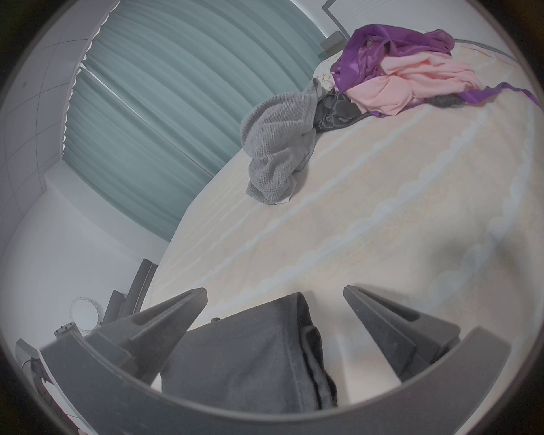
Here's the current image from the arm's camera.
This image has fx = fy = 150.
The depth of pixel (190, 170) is one hundred forty-two centimetres.
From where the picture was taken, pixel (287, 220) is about nineteen centimetres away.
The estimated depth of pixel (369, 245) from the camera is ten centimetres.
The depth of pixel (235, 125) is one hundred eighteen centimetres.
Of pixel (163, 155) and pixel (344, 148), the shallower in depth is pixel (344, 148).
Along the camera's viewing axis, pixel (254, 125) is twenty-five centimetres out.
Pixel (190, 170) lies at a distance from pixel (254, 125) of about one hundred forty-nine centimetres.
